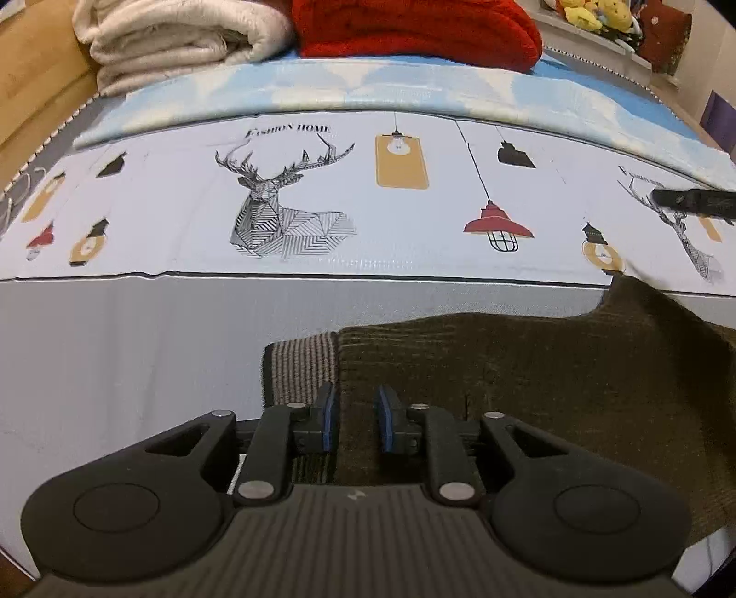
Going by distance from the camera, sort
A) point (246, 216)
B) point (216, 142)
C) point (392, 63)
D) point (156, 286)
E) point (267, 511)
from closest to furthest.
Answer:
point (267, 511)
point (156, 286)
point (246, 216)
point (216, 142)
point (392, 63)

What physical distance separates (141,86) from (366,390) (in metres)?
0.878

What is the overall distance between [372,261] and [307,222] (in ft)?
0.260

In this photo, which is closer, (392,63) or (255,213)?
(255,213)

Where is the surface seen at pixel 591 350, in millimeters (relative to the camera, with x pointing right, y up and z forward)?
(167, -30, 205)

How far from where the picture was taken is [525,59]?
0.547 meters

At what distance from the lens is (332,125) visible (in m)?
0.422

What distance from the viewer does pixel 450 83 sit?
1.699 feet

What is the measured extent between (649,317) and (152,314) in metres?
0.442

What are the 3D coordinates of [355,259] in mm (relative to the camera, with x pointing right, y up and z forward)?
(-3, 43, 299)

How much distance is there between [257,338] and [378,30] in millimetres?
676

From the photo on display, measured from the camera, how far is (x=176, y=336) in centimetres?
25.6

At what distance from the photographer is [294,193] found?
1.135 ft

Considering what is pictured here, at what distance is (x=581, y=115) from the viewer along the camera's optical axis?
50.5 centimetres

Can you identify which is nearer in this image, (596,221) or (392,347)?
(392,347)

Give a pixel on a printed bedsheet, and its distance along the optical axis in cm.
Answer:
[321, 221], 32.4 cm

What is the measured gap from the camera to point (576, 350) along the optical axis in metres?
0.205

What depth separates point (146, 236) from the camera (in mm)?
318
